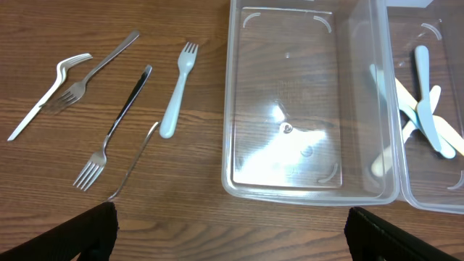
The distance from the fingertips to the white plastic fork at (185, 61) is 0.32 metres.
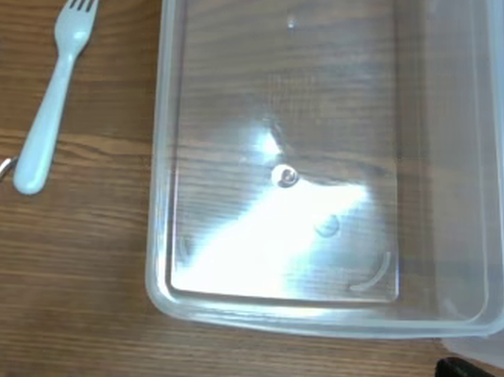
The distance from the fingertips to the white plastic fork at (75, 20) is 0.32 metres.
